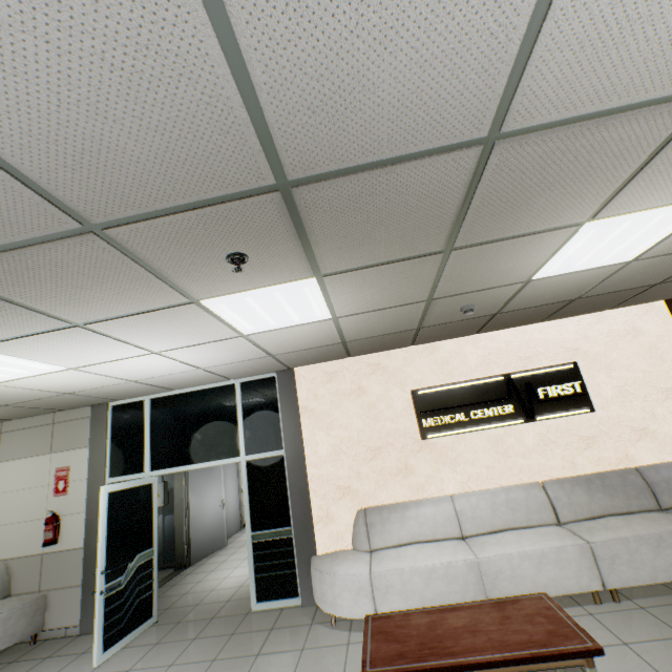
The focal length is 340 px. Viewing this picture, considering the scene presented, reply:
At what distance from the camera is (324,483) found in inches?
196

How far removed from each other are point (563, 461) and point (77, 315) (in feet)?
19.3

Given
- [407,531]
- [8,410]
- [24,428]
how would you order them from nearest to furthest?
[407,531], [8,410], [24,428]

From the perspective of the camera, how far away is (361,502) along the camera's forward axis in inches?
191

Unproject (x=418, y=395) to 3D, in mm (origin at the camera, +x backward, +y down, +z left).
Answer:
(-5117, 904, -1255)

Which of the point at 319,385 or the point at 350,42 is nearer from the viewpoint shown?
the point at 350,42

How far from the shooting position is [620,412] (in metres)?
4.77

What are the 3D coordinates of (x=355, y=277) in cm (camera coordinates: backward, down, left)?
(-271, -47, -16)

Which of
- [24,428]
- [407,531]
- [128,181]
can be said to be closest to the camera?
[128,181]

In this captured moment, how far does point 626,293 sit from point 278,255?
4.73m

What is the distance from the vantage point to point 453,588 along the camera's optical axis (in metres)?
3.68

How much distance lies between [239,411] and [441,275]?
397cm

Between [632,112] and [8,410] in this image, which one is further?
[8,410]

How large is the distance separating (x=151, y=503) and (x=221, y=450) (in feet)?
4.24

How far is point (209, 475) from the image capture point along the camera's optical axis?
8.27 metres

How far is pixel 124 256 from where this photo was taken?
197 cm

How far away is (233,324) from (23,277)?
5.10 ft

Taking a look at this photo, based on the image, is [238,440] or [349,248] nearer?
[349,248]

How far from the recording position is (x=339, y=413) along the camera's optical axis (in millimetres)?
5242

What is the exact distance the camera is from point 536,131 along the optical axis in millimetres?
1583

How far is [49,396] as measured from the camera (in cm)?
476

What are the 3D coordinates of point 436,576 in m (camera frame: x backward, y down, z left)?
(-3.73, 2.67, -1.11)

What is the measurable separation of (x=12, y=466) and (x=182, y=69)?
7.46m
